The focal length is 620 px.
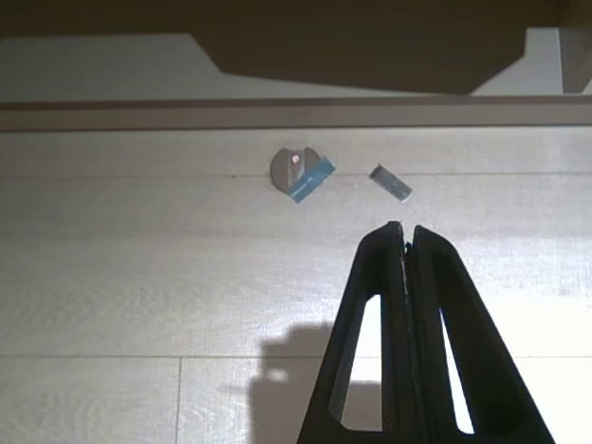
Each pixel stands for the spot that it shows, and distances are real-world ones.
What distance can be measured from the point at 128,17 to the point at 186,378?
0.37m

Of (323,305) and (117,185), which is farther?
(117,185)

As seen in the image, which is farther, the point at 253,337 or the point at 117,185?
the point at 117,185

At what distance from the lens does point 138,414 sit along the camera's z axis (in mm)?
639

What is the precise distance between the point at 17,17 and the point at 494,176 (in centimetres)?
52.3

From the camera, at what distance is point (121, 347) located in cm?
66.0

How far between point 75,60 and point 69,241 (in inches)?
7.40

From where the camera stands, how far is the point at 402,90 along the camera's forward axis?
61.9 cm

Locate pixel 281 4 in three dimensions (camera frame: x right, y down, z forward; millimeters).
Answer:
(-13, -219, 653)

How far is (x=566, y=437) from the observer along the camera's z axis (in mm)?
584

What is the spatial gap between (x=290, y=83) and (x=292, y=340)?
0.26 meters

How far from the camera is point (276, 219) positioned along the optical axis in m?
0.68

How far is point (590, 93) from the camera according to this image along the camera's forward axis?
1.965ft

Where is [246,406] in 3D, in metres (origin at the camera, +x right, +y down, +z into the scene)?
(-0.050, 0.187, 0.629)

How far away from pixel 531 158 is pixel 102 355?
0.50 meters

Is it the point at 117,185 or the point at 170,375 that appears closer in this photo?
the point at 170,375

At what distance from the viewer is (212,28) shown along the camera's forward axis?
657mm

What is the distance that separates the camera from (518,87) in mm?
605

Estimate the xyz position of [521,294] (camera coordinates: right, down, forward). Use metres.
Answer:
(0.234, 0.075, 0.626)

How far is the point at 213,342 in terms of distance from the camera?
2.133 ft

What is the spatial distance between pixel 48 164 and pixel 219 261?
0.733ft
